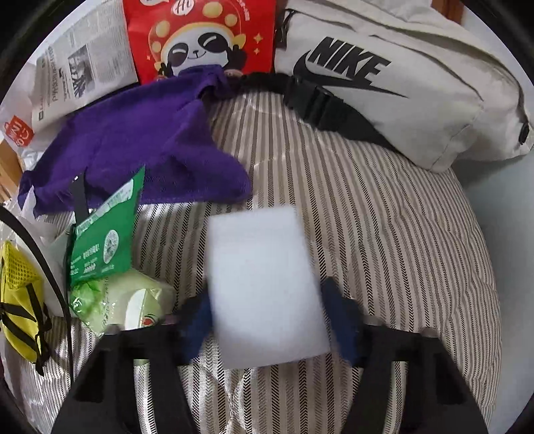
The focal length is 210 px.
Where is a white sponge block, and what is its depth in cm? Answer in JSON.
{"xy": [264, 285], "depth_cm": 9.7}
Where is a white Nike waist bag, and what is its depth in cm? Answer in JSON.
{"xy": [416, 91], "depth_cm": 12.4}
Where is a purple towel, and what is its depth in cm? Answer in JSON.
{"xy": [154, 125], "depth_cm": 20.3}
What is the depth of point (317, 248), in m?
0.14
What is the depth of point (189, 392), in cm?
8.6
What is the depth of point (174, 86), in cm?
22.6
